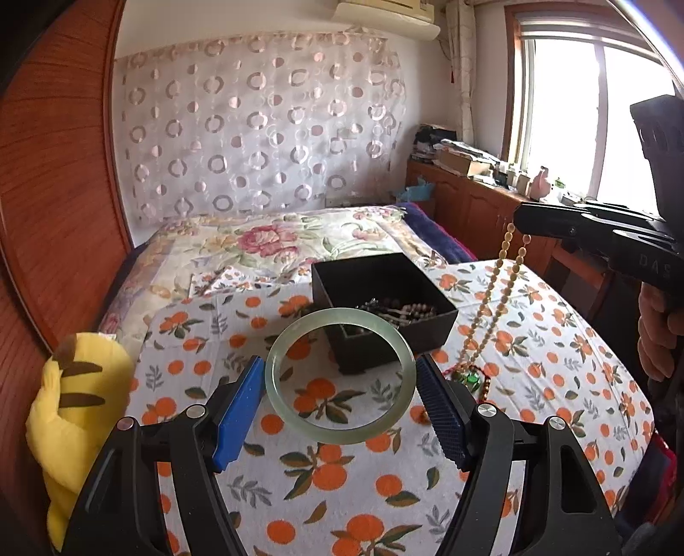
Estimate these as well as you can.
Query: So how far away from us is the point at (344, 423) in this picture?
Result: 214 millimetres.
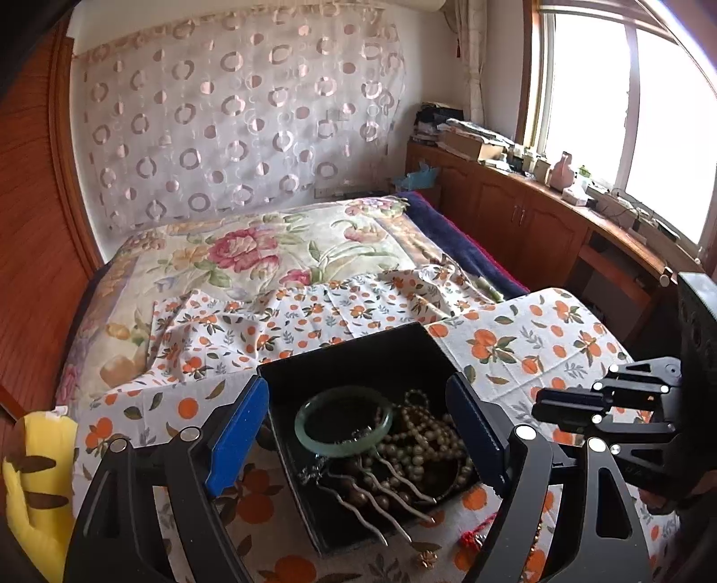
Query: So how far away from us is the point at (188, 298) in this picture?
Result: 672 millimetres.
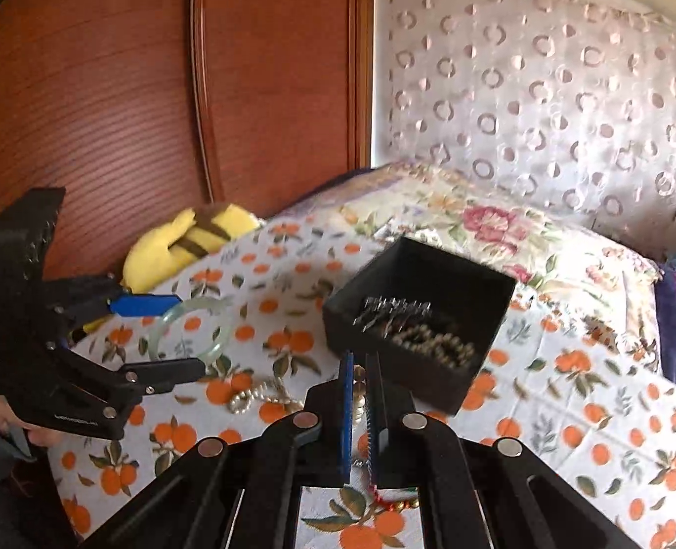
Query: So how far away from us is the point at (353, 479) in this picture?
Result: 173 millimetres.
